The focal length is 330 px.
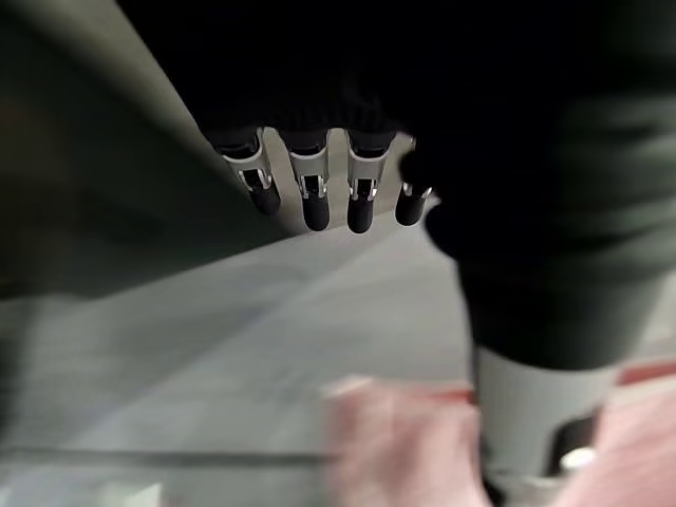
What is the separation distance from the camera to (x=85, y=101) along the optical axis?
15.1 centimetres

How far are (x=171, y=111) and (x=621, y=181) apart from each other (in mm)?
176

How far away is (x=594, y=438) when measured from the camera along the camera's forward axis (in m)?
0.090

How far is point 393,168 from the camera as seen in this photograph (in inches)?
8.23

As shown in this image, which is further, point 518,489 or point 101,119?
point 101,119

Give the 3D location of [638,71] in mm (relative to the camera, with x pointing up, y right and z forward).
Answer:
(26, 38, 42)

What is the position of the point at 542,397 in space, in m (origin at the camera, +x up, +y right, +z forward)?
(-0.031, 0.049, 0.082)

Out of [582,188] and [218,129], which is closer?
[582,188]

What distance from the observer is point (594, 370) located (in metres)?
0.071

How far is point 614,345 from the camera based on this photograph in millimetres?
68

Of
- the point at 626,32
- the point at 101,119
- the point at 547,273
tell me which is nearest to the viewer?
the point at 626,32

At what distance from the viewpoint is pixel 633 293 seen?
60 millimetres

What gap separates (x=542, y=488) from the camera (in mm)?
104

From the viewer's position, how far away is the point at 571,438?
8.8 centimetres

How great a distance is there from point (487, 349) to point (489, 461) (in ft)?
0.167

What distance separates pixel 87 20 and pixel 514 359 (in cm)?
18.2

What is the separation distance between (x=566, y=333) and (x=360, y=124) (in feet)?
0.217

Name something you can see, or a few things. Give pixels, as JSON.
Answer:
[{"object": "towel", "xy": [391, 445]}]
